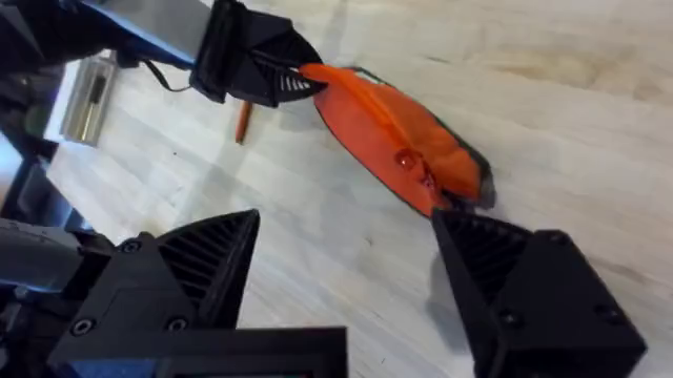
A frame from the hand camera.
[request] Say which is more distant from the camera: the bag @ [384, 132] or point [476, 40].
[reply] Point [476, 40]
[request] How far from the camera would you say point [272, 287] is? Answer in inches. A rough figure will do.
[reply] 19 in
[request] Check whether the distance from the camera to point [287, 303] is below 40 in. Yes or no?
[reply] Yes
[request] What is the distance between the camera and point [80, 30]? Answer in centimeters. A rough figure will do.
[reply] 33 cm
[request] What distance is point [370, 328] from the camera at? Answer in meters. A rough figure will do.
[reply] 0.39 m
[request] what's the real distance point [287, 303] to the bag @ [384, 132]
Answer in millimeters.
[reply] 247 mm
